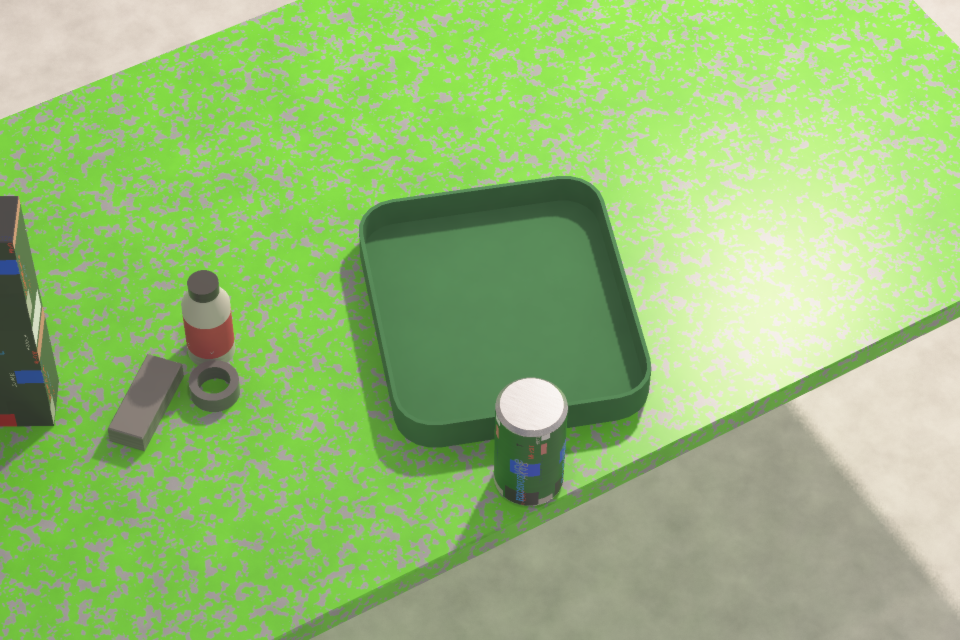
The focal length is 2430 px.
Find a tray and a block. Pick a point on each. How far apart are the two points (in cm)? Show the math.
Tray: pixel (501, 306), depth ≈ 242.4 cm
Block: pixel (145, 402), depth ≈ 232.4 cm
Gap in the image plane ≈ 35.4 cm
Depth gap = 242.4 - 232.4 = 10.0 cm
Total distance = sqrt(gap in the image plane^2 + depth gap^2) = sqrt(35.4^2 + 10.0^2) = 36.8 cm
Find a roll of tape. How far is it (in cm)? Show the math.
Position in the image: (216, 399)
Edges: (214, 360), (214, 411)
Span in the image = 411 - 360 = 51 px
Actual span ≈ 5.2 cm
Depth = focal length * actual span / span in the image = 2430 * 5.2 / 51 = 247.8 cm
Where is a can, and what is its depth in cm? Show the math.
Position in the image: (530, 441)
Edges: (494, 440), (565, 442)
Span in the image = sqrt((565 - 494)^2 + (442 - 440)^2) = 71 px
Actual span ≈ 6.5 cm
Depth = focal length * actual span / span in the image = 2430 * 6.5 / 71 = 222.5 cm
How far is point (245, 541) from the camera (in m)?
2.257
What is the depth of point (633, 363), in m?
2.383
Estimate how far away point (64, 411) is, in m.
2.345
